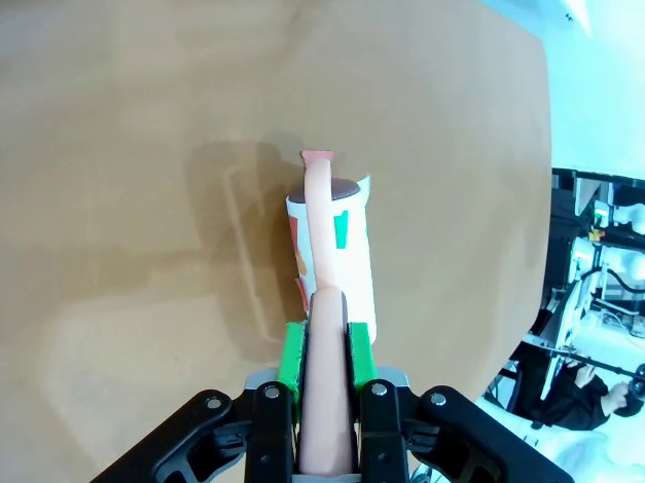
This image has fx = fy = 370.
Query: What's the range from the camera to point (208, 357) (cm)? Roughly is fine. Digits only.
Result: 20
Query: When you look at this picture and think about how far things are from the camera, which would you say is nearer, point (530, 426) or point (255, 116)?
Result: point (255, 116)
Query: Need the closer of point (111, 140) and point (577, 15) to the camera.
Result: point (111, 140)
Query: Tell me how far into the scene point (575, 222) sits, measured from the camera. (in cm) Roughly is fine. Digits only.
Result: 142
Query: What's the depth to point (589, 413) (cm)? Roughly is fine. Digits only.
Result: 160
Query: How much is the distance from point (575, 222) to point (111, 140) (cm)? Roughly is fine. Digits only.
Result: 177
